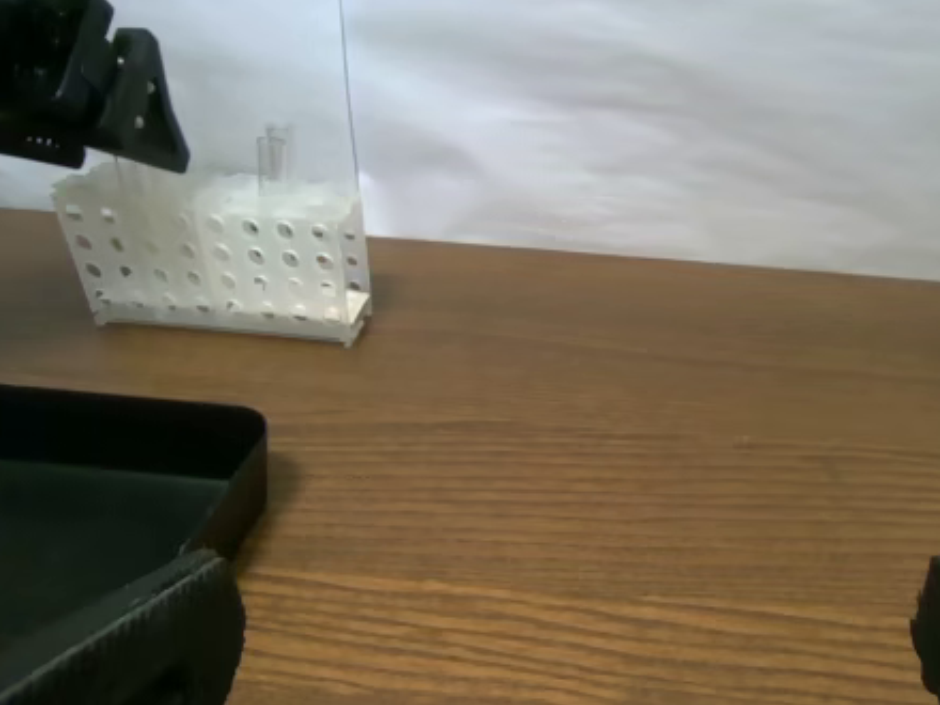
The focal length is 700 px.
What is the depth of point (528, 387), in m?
0.443
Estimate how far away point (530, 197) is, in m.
0.609
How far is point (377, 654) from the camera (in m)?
0.277
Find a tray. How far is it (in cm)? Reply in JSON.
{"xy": [63, 486], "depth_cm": 34.0}
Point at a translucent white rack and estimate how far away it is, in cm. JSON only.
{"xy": [229, 251], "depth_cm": 43.9}
